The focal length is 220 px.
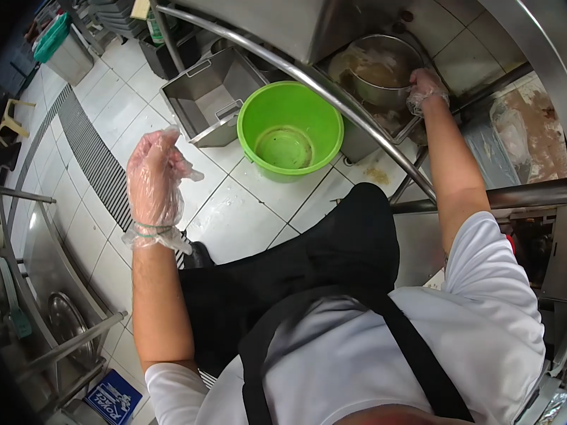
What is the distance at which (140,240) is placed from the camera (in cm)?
22.5

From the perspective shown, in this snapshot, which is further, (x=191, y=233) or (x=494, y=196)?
(x=191, y=233)

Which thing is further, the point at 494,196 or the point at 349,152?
the point at 349,152

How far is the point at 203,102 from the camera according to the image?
2.762 ft

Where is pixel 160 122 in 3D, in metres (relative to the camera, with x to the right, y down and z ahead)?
(-0.578, -0.410, 0.828)

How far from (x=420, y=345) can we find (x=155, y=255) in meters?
0.31

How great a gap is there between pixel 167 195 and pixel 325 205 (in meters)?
0.69

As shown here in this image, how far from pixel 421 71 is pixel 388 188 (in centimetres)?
62.4

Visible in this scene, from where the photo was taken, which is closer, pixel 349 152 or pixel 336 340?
pixel 336 340

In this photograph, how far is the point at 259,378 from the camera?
0.19 meters

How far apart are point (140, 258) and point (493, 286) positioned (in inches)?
15.28

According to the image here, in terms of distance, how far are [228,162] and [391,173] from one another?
717 mm

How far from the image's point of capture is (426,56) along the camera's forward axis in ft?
1.90

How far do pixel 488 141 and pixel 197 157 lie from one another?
1.10m

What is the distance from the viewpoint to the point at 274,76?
761 millimetres

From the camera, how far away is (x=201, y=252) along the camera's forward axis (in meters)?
0.78

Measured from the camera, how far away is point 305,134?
32.27 inches

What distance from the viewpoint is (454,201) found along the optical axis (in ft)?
0.80

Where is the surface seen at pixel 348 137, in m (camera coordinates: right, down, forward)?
(0.261, -0.309, 0.831)

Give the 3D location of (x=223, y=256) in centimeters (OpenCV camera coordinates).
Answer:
(-23.6, 17.2, 82.3)

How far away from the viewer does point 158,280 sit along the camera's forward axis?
0.798 ft
